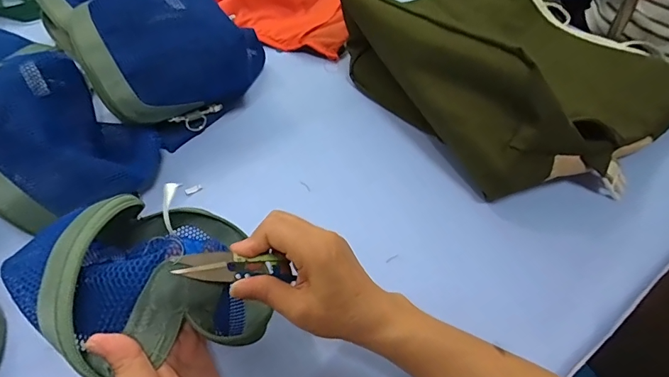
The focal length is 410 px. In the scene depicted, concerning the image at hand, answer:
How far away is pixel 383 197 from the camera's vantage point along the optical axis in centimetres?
49.5

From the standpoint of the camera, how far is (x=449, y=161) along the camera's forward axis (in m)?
0.511

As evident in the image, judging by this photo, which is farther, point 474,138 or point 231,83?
point 231,83

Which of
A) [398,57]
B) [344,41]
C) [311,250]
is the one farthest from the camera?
[344,41]

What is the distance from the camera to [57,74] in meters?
0.465

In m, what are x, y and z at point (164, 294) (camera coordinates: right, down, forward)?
(-0.111, 0.070, 0.276)

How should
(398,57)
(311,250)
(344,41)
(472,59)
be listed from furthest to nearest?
(344,41), (398,57), (472,59), (311,250)

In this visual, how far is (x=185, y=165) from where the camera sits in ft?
1.744

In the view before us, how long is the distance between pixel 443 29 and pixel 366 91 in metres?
0.167

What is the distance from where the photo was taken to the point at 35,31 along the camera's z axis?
69.6 centimetres

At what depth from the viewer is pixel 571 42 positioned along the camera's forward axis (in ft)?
2.109

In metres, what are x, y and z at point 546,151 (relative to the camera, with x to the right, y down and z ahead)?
(0.214, -0.037, 0.409)

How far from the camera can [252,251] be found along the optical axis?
0.302 metres

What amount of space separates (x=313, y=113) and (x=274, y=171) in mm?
112

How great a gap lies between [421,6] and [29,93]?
0.562m

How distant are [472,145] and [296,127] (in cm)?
23.4

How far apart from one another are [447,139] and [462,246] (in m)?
0.126

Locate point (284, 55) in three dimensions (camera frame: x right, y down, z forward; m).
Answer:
(-0.078, -0.211, 0.663)

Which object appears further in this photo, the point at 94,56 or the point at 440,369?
the point at 94,56

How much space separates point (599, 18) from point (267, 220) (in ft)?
2.962

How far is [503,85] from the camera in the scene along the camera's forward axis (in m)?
0.409

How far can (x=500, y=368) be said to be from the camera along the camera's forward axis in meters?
0.296

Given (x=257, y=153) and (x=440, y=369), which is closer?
(x=440, y=369)
